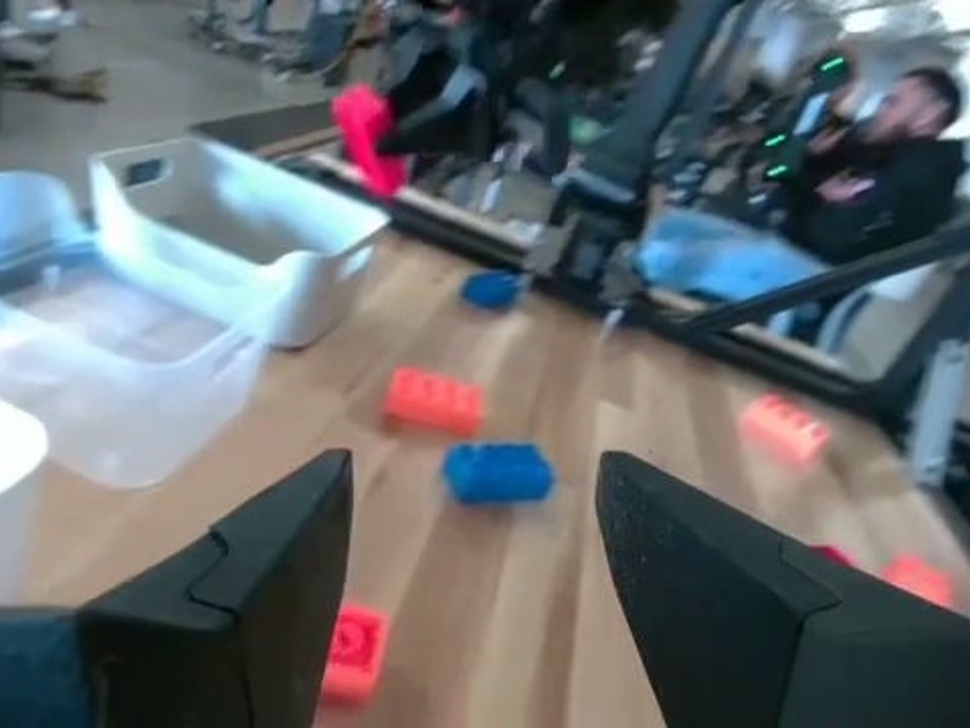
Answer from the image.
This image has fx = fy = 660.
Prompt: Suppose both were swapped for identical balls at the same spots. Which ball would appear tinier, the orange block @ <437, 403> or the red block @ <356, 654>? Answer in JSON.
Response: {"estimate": "the orange block"}

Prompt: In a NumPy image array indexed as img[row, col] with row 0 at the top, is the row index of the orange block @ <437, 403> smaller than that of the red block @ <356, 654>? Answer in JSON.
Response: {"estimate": "yes"}

